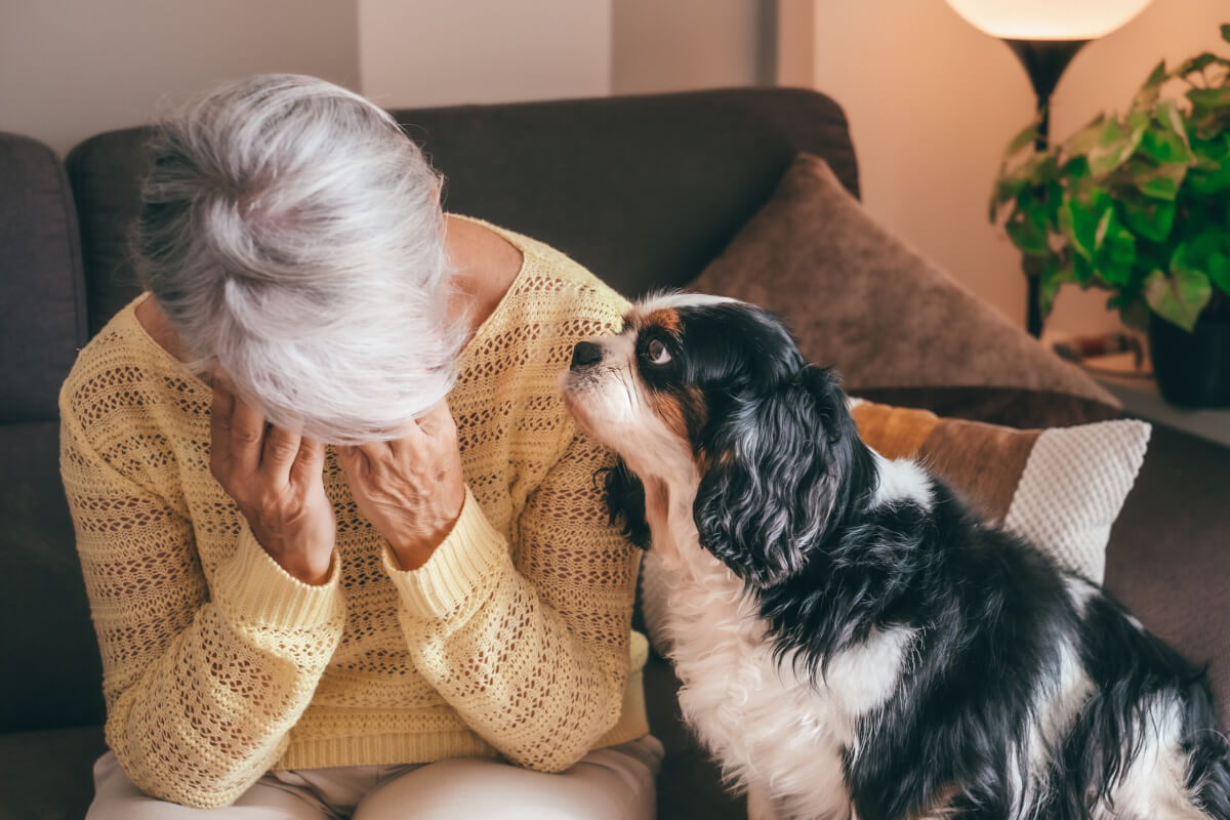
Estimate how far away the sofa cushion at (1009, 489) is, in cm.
137.4
